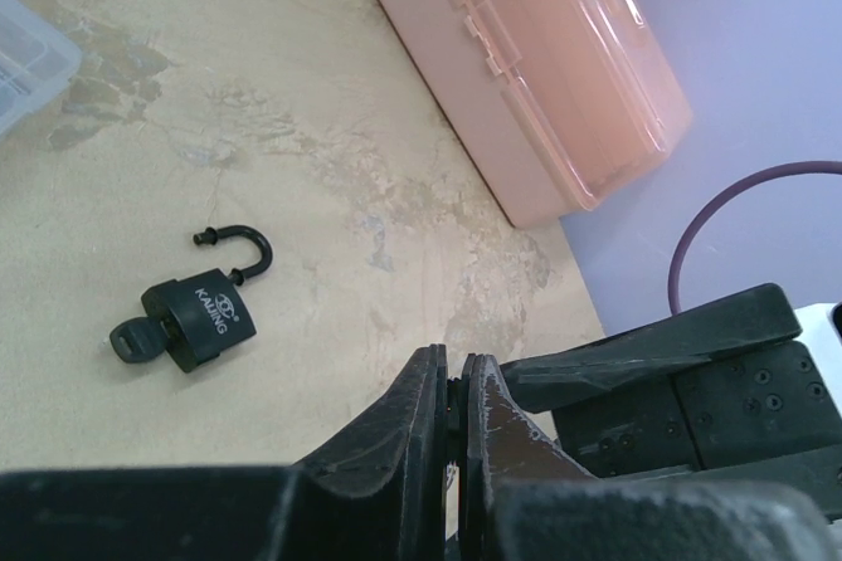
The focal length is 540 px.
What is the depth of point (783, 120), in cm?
64.3
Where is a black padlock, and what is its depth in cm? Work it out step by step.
Position in the image: (195, 325)
Endpoints: (173, 281), (242, 341)
Size in the image = sqrt((242 - 173)**2 + (341 - 281)**2) = 91 px
Real size ~ 5.6 cm
Distance = focal length * real size / size in the image = 540 * 5.6 / 91 = 33.2 cm
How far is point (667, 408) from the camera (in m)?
0.200
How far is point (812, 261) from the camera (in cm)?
65.6
